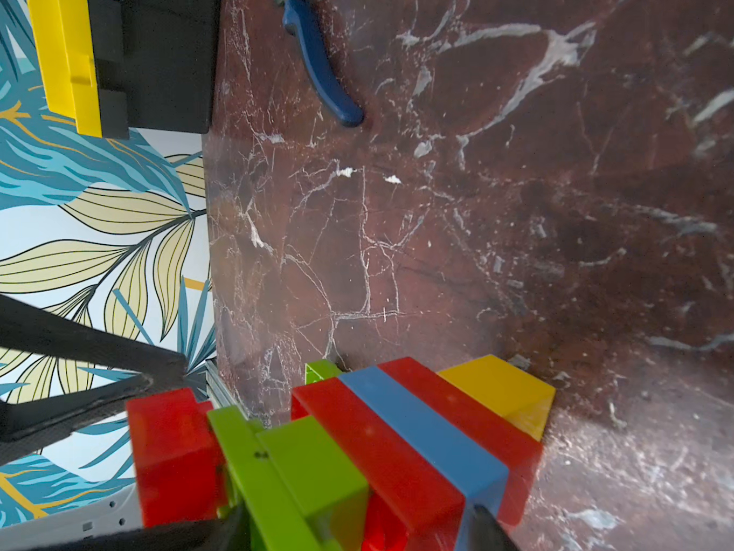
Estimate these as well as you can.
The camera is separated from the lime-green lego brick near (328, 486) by 92 mm.
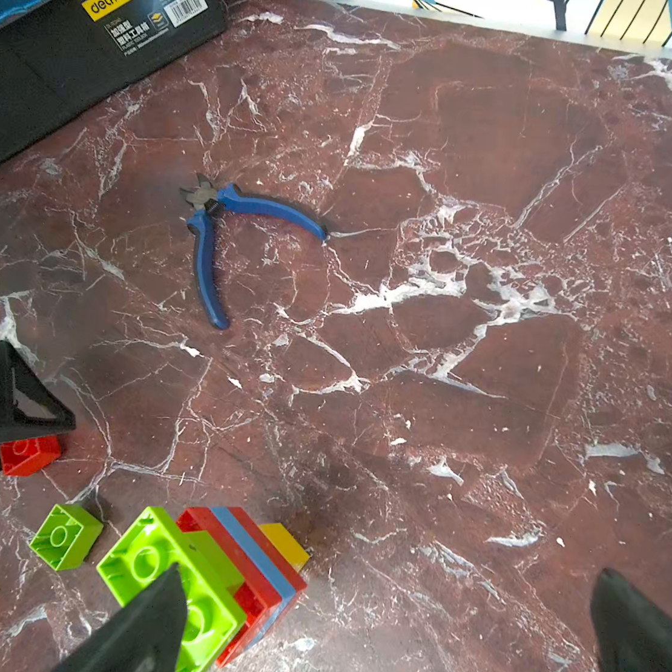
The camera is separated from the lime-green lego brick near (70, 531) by 300 mm.
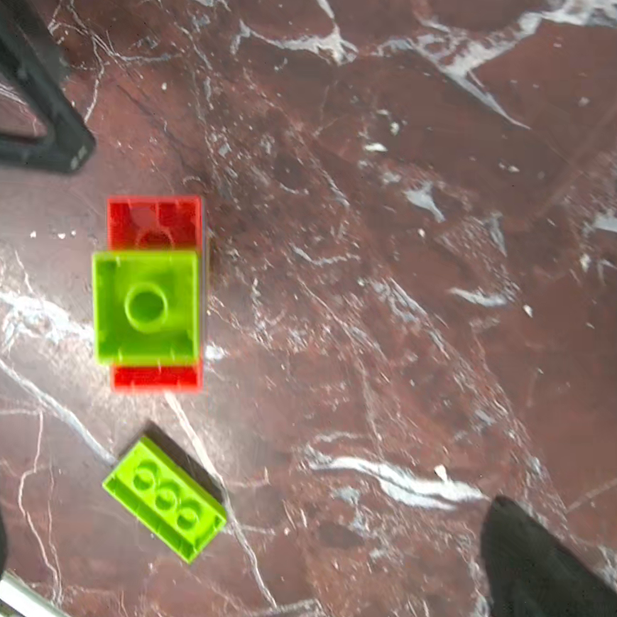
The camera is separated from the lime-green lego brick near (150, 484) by 267 mm.
